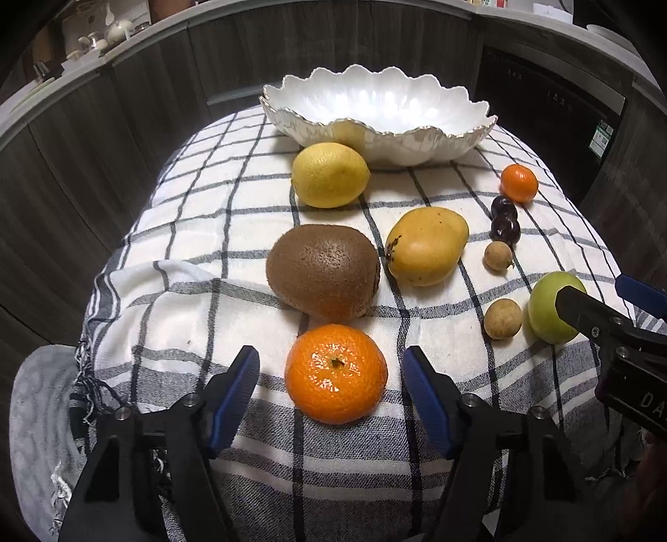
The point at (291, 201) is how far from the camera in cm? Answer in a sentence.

I'd say 21.7 cm.

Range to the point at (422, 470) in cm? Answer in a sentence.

It's 10.0 cm away.

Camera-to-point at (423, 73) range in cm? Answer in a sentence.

It's 63.0 cm away.

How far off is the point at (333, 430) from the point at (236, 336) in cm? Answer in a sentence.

I'd say 8.0 cm.

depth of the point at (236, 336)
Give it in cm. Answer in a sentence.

The point at (236, 336) sits about 14.8 cm away.

